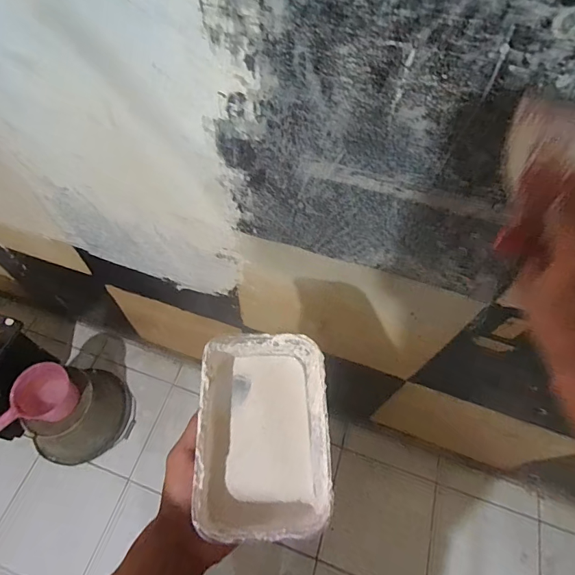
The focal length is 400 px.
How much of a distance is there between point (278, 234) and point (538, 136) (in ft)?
1.23

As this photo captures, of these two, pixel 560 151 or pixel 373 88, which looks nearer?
pixel 560 151

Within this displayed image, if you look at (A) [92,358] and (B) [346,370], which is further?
(A) [92,358]

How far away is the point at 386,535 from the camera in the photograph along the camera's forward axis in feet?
4.24

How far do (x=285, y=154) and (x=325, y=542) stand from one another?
1208mm

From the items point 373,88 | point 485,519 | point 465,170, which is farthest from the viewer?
point 485,519

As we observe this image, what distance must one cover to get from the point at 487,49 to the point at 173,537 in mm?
475

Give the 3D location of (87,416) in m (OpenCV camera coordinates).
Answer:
(-0.640, 0.402, 1.313)

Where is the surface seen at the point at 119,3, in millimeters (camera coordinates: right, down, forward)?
(-159, -269, 350)

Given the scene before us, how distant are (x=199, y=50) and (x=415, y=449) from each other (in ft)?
4.32

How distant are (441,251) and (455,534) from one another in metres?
1.12

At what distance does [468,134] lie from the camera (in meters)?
0.36

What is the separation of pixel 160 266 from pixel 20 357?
657mm

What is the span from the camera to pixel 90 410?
1.31 m

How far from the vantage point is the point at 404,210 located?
0.48 meters

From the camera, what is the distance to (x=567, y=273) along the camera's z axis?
265 mm

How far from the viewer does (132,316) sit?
53.47 inches

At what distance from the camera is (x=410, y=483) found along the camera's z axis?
4.366 ft

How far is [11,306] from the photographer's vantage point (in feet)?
4.55

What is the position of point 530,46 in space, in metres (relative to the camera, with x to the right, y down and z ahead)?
(0.178, -0.178, 0.286)

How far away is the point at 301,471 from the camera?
0.41 m

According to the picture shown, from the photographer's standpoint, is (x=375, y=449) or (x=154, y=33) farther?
(x=375, y=449)

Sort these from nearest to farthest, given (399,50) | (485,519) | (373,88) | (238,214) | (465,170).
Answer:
1. (399,50)
2. (373,88)
3. (465,170)
4. (238,214)
5. (485,519)
